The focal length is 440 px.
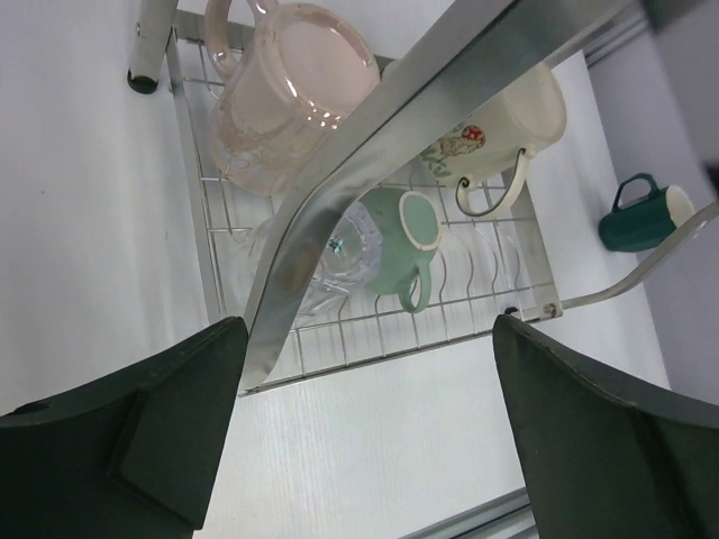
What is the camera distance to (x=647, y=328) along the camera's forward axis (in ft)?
2.35

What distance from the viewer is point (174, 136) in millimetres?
370

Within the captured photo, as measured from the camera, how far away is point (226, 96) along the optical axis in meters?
0.30

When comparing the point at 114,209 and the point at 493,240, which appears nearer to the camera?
the point at 114,209

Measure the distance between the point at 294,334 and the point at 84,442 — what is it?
320 mm

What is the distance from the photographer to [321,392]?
1.268ft

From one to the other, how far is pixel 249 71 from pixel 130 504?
24.3 cm

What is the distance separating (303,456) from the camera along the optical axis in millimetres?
364

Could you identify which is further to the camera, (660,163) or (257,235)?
(660,163)

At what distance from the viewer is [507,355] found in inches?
5.29

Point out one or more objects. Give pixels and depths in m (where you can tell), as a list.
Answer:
- pink cup (292, 91): 0.247 m
- clear cup (343, 254)
- cream flowered mug (494, 124): 0.380 m
- green cup (404, 241): 0.339 m

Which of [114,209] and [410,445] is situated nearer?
[114,209]

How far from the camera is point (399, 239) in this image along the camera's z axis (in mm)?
340

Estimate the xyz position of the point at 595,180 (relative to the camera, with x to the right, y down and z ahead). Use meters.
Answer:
(0.394, -0.154, 0.743)

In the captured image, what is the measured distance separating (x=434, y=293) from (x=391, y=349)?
0.09 meters

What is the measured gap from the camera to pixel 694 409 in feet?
0.23

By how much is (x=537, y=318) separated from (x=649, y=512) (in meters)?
0.46

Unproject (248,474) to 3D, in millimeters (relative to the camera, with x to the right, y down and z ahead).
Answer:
(-90, 158, 338)
